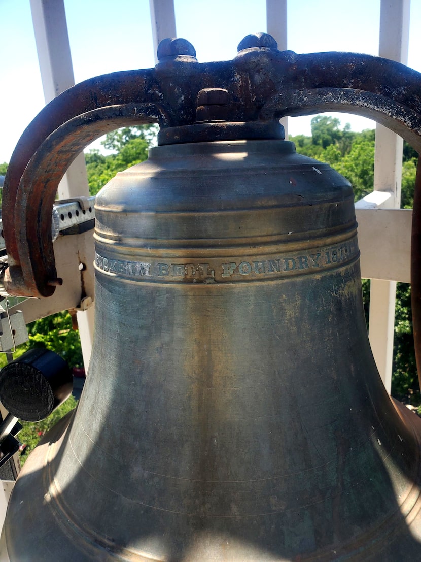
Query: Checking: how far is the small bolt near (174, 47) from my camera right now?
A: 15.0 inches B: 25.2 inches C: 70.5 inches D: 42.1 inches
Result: D
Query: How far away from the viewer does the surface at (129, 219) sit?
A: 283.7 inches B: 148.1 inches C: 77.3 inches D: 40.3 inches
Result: D
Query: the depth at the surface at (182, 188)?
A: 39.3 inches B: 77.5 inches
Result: A
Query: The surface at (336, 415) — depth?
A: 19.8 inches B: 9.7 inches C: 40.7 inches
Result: C
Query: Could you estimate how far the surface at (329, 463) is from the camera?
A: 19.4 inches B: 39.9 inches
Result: B
